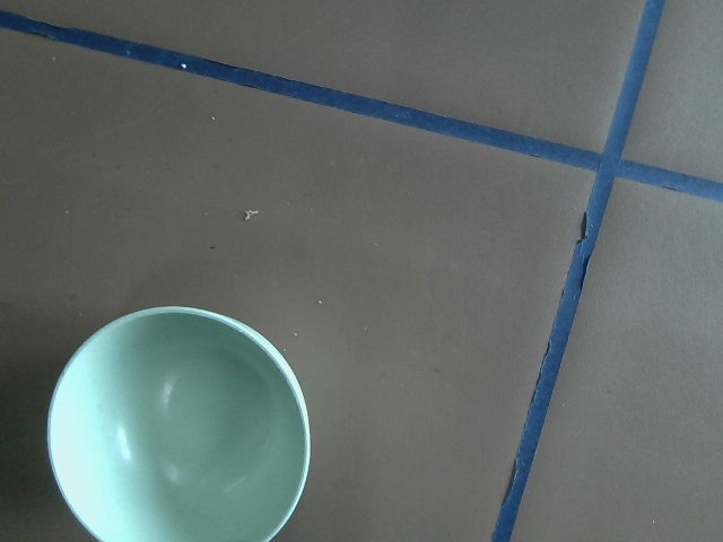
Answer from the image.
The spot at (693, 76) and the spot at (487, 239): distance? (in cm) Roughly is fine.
Roughly 14 cm

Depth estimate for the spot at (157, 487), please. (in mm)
Roughly 300 mm

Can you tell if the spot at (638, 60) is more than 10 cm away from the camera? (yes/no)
Yes

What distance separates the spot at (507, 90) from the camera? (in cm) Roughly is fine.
Roughly 30 cm

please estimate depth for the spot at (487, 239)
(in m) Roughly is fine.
Roughly 0.30 m

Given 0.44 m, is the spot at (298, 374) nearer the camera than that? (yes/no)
Yes

